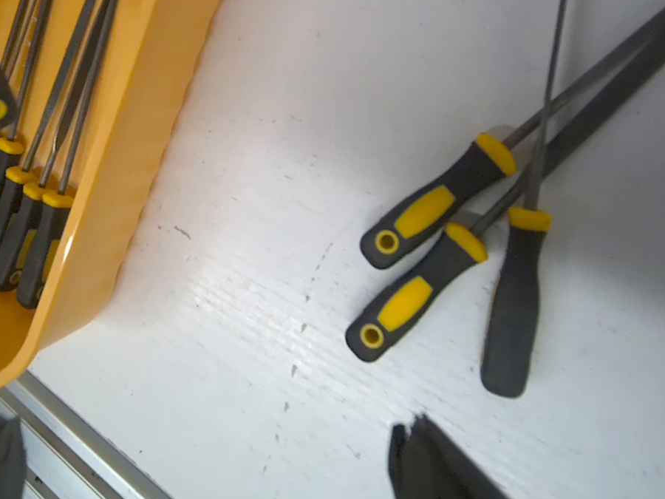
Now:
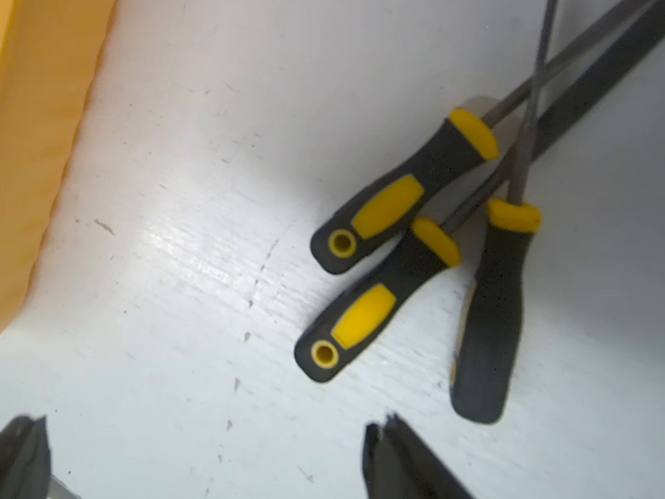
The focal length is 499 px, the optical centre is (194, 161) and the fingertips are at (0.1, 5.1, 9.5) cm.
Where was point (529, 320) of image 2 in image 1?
[545, 311]
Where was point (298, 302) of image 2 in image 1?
[348, 297]
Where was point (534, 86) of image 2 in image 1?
[543, 116]
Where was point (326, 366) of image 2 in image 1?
[373, 346]
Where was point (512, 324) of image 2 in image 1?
[530, 312]
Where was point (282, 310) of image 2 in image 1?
[334, 304]
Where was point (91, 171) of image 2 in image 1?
[173, 185]
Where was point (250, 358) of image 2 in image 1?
[306, 347]
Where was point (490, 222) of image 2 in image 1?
[510, 224]
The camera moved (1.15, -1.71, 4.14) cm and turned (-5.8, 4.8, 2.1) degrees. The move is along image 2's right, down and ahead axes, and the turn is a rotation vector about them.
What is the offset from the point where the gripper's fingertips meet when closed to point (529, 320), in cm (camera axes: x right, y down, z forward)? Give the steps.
Match in image 1: (545, 311)
Lens distortion: small
With the camera's turn undone = (545, 311) rotated by (5.8, -4.8, -2.1) degrees = (483, 240)
Parallax in y = 240 − 320 = -80 px
Pixels from centre = 240 − 161 = 79 px
Depth = (focal length × move down − pixels from centre × move ahead) ÷ parallax = (499 × (-1.71) − 79 × 4.14) ÷ (-80) = (-853.29 − 327.06) ÷ (-80) = -1180.35 ÷ (-80) = 14.8 cm
Right of the camera ≈ 9.9 cm
Down from the camera ≈ 4.4 cm
Offset = (right, down, depth) − fingertips = (9.9, 4.4, 14.8) − (0.1, 5.1, 9.5) = (9.8, -0.7, 5.3) cm
Between the fingers? no
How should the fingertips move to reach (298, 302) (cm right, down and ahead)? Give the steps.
Match in image 1: (348, 297)
Lens distortion: small
With the camera's turn undone = (348, 297) rotated by (5.8, -4.8, -2.1) degrees = (304, 237)
Parallax in y = 237 − 302 = -65 px
Pixels from centre = 237 − 161 = 76 px
Depth = (focal length × move down − pixels from centre × move ahead) ÷ parallax = (499 × (-1.71) − 76 × 4.14) ÷ (-65) = (-853.29 − 314.64) ÷ (-65) = -1167.93 ÷ (-65) = 18.0 cm
Right of the camera ≈ 3.7 cm
Down from the camera ≈ 4.7 cm
Offset = (right, down, depth) − fingertips = (3.7, 4.7, 18.0) − (0.1, 5.1, 9.5) = (3.6, -0.4, 8.5) cm
Between the fingers? no
